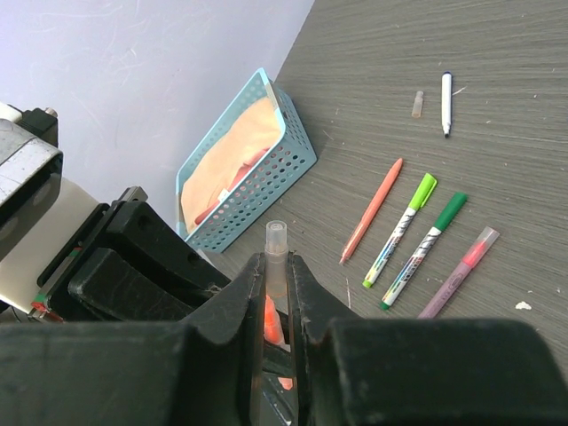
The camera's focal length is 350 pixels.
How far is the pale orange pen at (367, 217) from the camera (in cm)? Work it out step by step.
True size: about 14.4 cm
Endpoints: (342, 263), (401, 158)
Size in pixels = sqrt((401 - 342)^2 + (263 - 158)^2) = 120 px
Depth = focal length * true size / size in pixels = 350 * 14.4 / 120 = 42.0 cm
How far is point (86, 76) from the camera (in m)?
0.620
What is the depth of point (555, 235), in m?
0.278
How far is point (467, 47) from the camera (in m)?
0.400
